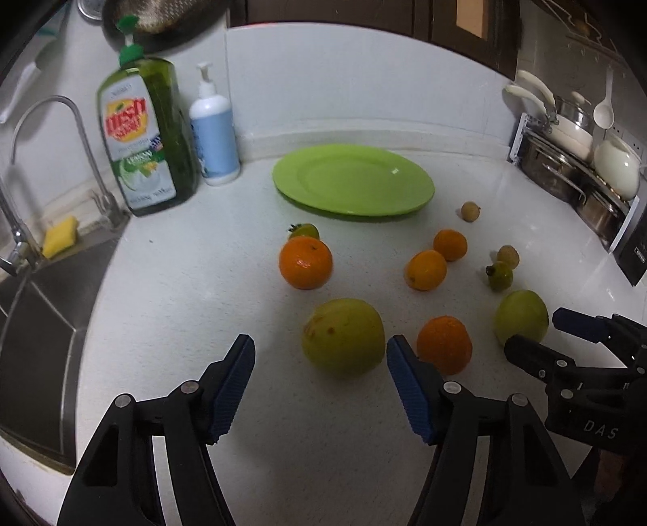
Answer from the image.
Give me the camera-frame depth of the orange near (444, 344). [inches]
Somewhere near 5.2 inches.
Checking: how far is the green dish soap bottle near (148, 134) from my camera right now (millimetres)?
Its depth is about 210 millimetres.
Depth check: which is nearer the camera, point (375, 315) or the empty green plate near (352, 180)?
The closer one is point (375, 315).
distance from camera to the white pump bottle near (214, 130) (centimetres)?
Depth: 26.7 centimetres.
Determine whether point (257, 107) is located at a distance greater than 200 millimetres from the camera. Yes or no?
yes
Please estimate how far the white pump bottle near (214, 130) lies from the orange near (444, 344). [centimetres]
34.4 centimetres
